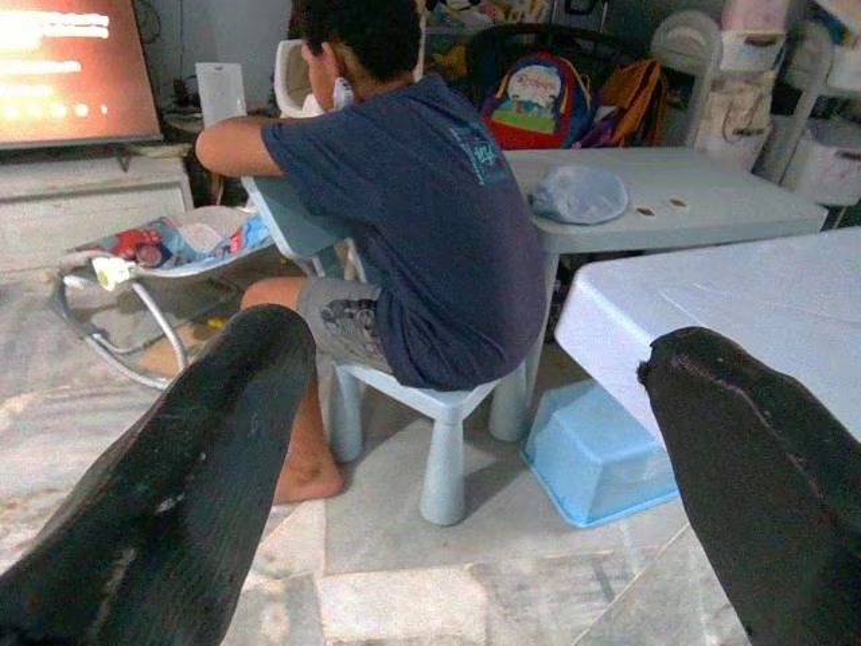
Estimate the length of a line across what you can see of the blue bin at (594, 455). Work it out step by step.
Real size ≈ 27.1 cm
Edge pixels: (551, 391), (633, 512)
Apparent size = sqrt((633 - 551)^2 + (512 - 391)^2) = 146 px
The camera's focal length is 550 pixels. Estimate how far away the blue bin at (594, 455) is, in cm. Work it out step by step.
Distance = focal length * real size / apparent size = 550 * 27.1 / 146 = 102.1 cm
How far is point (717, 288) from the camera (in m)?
0.338
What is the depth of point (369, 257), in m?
0.852
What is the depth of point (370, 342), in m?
0.860
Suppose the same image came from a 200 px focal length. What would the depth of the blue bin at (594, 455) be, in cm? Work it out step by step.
Distance = focal length * real size / apparent size = 200 * 27.1 / 146 = 37.1 cm
